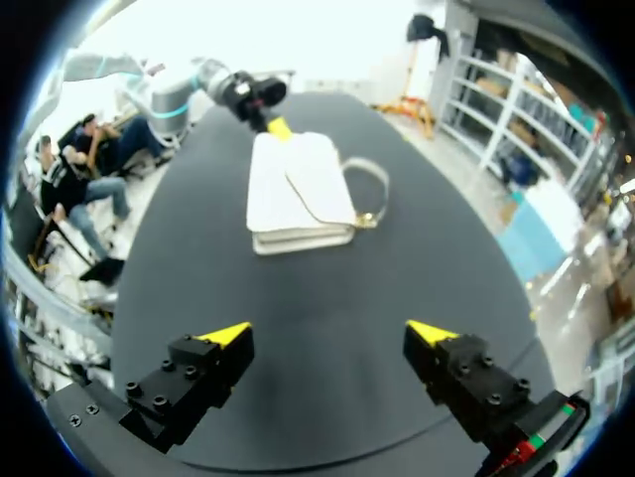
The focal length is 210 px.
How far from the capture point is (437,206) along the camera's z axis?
0.372 m

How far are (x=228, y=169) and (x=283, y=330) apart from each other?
0.350 meters

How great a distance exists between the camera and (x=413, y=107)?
8.888 feet

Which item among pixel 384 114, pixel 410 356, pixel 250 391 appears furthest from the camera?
pixel 384 114

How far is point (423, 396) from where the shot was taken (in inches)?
7.04

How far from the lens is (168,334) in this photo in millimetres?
191

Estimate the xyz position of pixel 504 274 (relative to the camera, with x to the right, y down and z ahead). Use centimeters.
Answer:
(32.6, 5.0, 28.7)

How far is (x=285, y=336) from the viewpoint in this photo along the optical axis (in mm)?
215

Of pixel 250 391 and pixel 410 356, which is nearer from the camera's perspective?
pixel 410 356

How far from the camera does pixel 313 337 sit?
0.217 meters

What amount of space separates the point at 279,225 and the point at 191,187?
0.280 metres

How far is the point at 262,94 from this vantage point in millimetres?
297

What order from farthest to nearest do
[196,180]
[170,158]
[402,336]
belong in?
[170,158], [196,180], [402,336]

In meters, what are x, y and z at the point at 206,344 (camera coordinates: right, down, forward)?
(-0.051, 0.041, 0.072)

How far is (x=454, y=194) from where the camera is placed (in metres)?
0.408

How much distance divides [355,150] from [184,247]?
1.376 feet

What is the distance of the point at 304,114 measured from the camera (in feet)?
2.006

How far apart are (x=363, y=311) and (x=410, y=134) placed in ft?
9.737

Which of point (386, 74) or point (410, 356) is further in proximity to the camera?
point (386, 74)

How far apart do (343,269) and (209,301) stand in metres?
0.177

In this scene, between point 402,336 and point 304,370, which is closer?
point 304,370

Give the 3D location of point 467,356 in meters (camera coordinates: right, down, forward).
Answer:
(0.054, 0.042, 0.061)

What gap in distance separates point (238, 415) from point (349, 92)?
323.0cm
